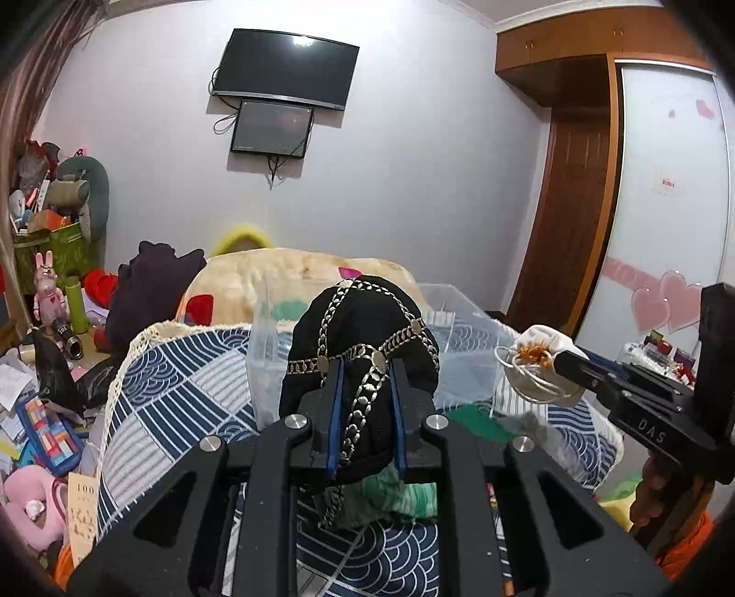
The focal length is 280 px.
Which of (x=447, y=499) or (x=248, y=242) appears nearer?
(x=447, y=499)

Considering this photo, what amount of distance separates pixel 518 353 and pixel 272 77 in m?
1.61

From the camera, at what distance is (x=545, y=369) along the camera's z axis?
6.95 inches

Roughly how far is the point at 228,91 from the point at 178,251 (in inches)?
36.64

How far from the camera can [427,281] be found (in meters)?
2.04

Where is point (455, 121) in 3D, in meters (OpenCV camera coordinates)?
(0.598, -1.204, 1.597)

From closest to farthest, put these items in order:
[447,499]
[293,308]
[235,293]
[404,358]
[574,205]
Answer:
[447,499]
[404,358]
[293,308]
[235,293]
[574,205]

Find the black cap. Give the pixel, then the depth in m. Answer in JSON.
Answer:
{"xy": [361, 331], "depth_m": 0.121}

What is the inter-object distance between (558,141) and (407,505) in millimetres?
2761

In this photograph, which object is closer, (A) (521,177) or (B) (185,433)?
(B) (185,433)

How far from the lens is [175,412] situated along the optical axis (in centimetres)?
20.4

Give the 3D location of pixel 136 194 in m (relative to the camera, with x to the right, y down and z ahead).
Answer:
(-1.281, -0.573, 1.096)

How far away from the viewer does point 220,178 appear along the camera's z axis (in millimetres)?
1275

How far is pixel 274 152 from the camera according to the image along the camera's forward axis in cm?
126.4

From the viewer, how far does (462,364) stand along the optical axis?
240 mm

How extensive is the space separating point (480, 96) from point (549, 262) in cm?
143.8

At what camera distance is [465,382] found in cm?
25.7

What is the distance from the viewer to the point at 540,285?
2.08 m
